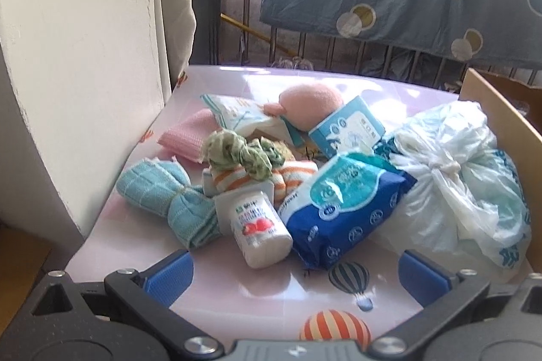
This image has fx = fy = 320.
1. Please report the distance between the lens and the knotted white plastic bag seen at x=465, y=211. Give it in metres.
roughly 0.282 m
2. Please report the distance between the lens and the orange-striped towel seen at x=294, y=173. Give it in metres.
roughly 0.361 m
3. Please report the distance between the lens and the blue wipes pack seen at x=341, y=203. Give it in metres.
roughly 0.305 m
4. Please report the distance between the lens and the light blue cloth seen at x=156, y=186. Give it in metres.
roughly 0.344 m
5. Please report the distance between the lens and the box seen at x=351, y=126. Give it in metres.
roughly 0.427 m
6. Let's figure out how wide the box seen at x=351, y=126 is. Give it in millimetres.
roughly 56 mm
